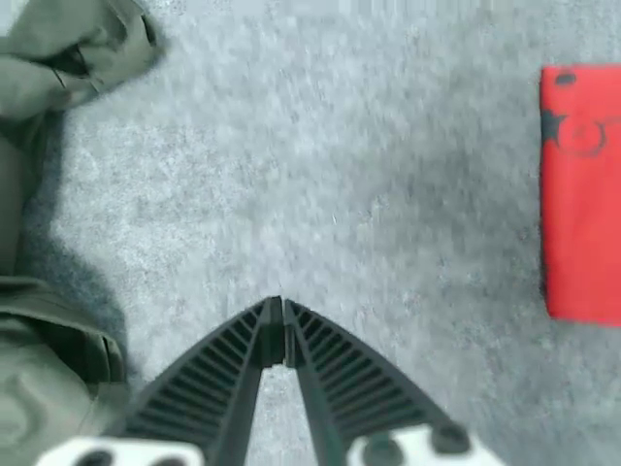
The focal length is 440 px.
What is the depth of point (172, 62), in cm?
23.3
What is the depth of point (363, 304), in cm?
23.9
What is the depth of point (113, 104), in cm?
23.6
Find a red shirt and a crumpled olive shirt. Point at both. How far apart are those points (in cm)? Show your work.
Red shirt: at (582, 194), depth ≈ 21.2 cm
Crumpled olive shirt: at (58, 49), depth ≈ 22.5 cm
Offset across the image ≈ 26.8 cm
Depth offset = 22.5 - 21.2 = 1.3 cm
Distance = √(offset across the image² + depth offset²) = √(26.8² + 1.3²) = 26.8 cm
